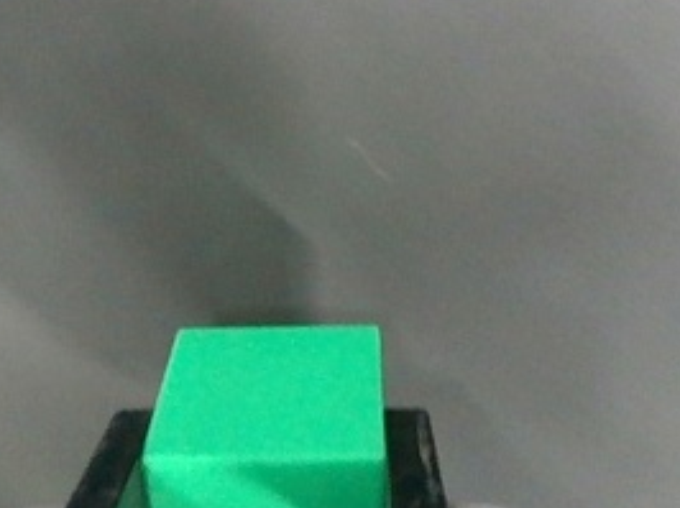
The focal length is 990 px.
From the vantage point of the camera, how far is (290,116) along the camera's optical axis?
174 mm

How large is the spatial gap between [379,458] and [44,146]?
0.084 meters

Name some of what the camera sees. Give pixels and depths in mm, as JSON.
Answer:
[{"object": "green cube", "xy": [267, 478], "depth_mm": 145}]

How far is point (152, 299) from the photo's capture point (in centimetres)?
19.4

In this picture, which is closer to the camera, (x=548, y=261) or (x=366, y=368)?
(x=366, y=368)

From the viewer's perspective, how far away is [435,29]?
16.5 centimetres

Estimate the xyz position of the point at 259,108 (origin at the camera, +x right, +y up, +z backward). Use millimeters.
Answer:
(-14, 26, -173)

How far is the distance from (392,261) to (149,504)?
0.063 m

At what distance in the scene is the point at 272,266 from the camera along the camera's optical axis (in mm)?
189

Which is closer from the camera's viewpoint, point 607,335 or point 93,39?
point 93,39

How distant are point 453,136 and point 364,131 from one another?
0.016 metres

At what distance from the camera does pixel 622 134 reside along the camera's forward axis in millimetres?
172

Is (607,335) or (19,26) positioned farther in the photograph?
(607,335)

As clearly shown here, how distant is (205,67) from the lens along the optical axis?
0.558 ft

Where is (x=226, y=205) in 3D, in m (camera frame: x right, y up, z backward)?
(-0.021, 0.009, -0.183)

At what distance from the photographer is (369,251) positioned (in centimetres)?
18.6

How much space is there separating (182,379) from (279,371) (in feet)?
0.051

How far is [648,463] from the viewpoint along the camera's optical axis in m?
0.206
